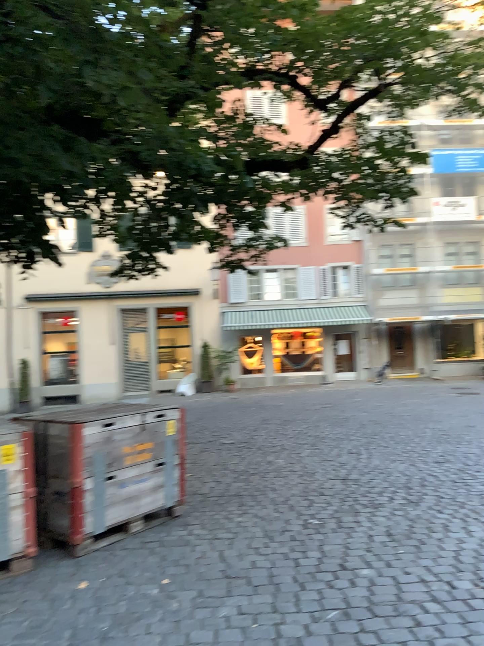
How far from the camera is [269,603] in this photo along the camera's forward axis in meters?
3.01

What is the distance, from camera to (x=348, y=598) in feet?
10.0

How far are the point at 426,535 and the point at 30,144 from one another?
4.11m

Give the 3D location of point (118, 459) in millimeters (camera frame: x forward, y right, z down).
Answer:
(4152, -944, 1104)

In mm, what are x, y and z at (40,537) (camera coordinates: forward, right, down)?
(4031, -1501, 1656)

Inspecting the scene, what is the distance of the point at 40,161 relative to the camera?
4285mm

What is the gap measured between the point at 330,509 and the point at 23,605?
2.50 meters

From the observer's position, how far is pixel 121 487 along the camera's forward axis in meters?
4.17

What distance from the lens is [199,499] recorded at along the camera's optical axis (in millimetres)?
4941

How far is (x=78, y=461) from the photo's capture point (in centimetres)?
393

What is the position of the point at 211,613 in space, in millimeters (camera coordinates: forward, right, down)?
(2922, -158, 1611)

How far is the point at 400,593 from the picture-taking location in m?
3.10

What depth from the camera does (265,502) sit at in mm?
4820

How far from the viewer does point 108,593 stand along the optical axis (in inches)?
126
